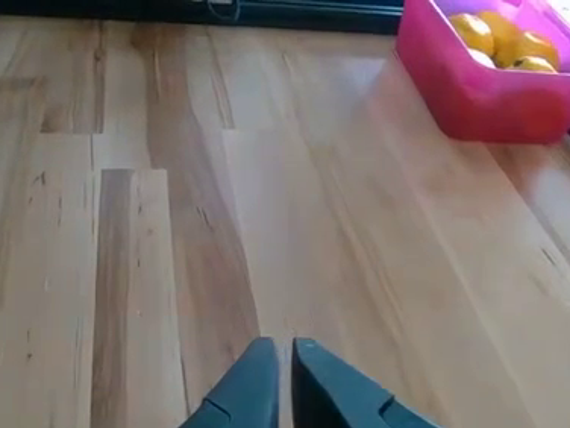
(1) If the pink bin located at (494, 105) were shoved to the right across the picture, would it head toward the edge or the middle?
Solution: the edge
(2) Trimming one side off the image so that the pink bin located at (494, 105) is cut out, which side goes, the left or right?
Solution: right
